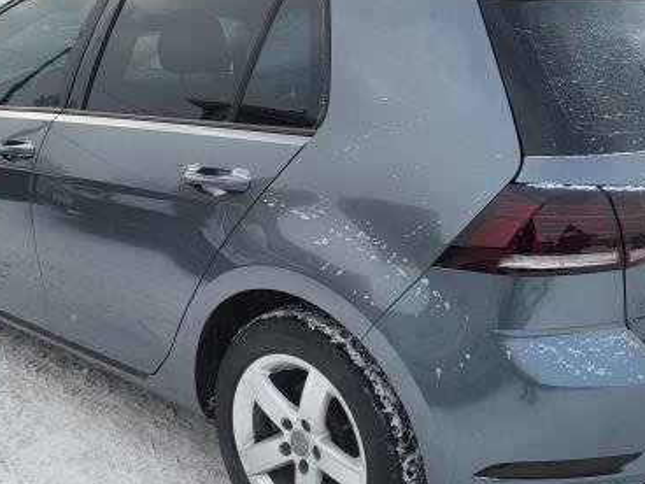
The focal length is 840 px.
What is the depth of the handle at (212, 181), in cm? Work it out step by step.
Endpoints: (181, 177), (250, 183)
True span ≈ 15.7 cm
Span in pixels = √((250 - 181)² + (183 - 177)²) = 69 px
Depth = focal length · true span / span in pixels = 840 · 15.7 / 69 = 191.1 cm
